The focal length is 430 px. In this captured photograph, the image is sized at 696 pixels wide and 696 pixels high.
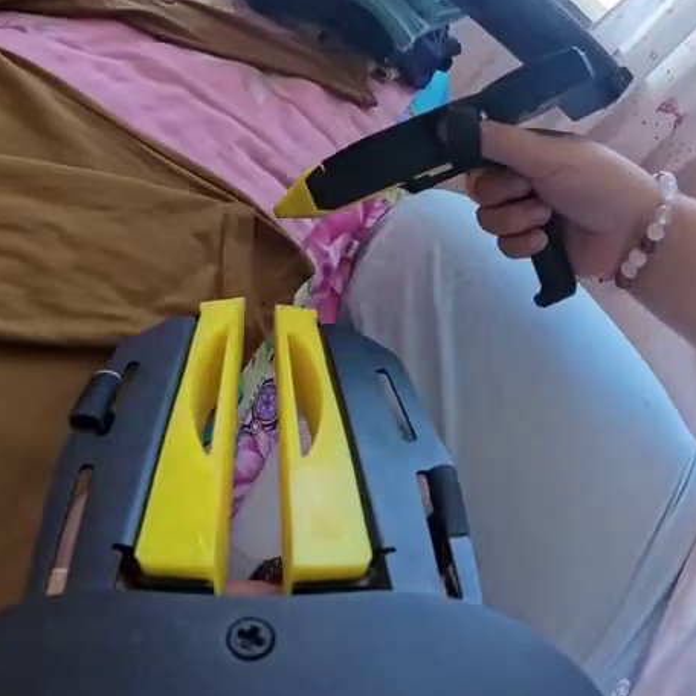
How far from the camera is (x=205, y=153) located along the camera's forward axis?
0.862 ft

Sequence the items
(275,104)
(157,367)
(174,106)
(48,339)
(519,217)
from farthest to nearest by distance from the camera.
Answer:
(275,104), (174,106), (519,217), (48,339), (157,367)

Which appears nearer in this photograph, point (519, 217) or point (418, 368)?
point (519, 217)

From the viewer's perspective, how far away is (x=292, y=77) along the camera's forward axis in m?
0.382

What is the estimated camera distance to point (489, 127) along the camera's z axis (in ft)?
0.574

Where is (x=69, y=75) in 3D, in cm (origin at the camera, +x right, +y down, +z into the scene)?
(-19.4, -19.4, 22.3)

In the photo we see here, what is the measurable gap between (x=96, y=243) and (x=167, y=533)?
177 mm

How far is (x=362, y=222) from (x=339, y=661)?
383mm

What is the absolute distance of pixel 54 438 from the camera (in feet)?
0.485

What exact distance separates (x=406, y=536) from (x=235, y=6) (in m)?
0.571

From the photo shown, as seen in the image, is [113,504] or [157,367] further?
[157,367]

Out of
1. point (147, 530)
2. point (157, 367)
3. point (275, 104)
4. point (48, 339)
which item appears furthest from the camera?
point (275, 104)

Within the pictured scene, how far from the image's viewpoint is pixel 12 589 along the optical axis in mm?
114

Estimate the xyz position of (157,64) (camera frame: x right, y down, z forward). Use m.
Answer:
(-0.149, -0.232, 0.279)

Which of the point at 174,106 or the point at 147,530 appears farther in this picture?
the point at 174,106

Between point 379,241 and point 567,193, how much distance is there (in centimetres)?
22.3

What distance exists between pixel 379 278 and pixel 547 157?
0.216 meters

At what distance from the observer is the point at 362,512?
0.073 metres

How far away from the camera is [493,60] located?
1178 millimetres

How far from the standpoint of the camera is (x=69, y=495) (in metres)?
0.064

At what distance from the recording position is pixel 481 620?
0.055 meters

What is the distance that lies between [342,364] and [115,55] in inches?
13.24

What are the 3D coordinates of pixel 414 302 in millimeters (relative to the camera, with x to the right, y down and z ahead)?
(55, -36, 355)
